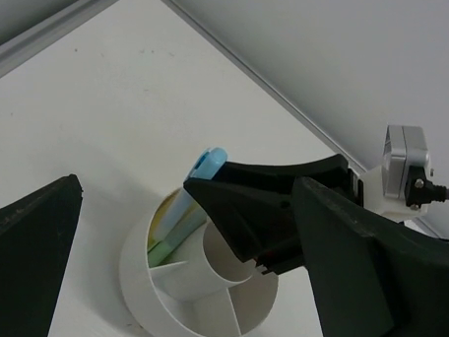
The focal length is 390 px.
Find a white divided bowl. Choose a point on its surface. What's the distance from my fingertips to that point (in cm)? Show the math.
Where the fingertips would meet: pixel (184, 186), depth ≈ 14.9 cm
White divided bowl: pixel (204, 299), depth ≈ 38.0 cm
Forward = object depth - fingertip depth = 38.0 - 14.9 = 23.1 cm
Right of the fingertips ≈ 0.9 cm
Down from the fingertips ≈ 14.0 cm
Total distance = sqrt(forward^2 + right^2 + down^2) = sqrt(23.1^2 + 0.9^2 + 14.0^2) = 27.0 cm
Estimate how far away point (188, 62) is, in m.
0.613
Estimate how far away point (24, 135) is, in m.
0.420
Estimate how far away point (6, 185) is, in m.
0.385
